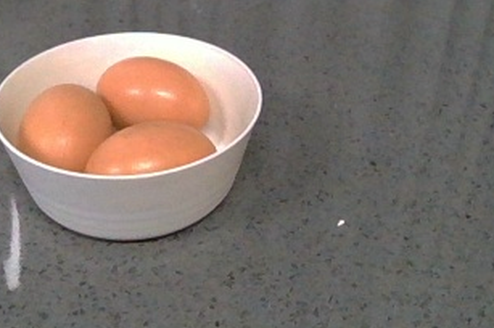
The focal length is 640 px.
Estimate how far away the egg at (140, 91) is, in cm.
31.4
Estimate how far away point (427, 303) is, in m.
0.244
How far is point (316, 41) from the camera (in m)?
0.436
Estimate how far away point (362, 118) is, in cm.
35.3
